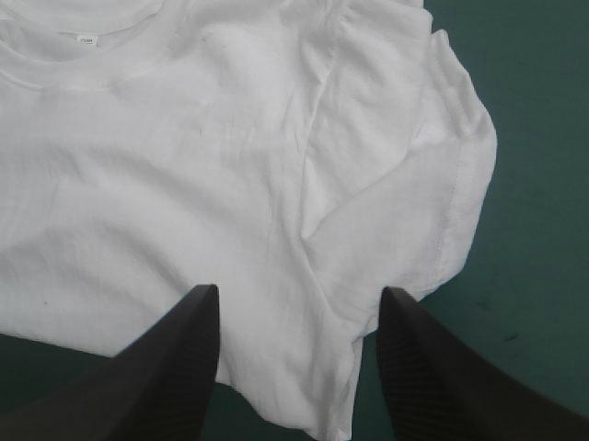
Should the TCP slide left or right to align with the T-shirt seen at column 184, row 166? -> left
Tell me how much farther the gripper must advance to line up with the T-shirt seen at column 184, row 166. -> 175 millimeters
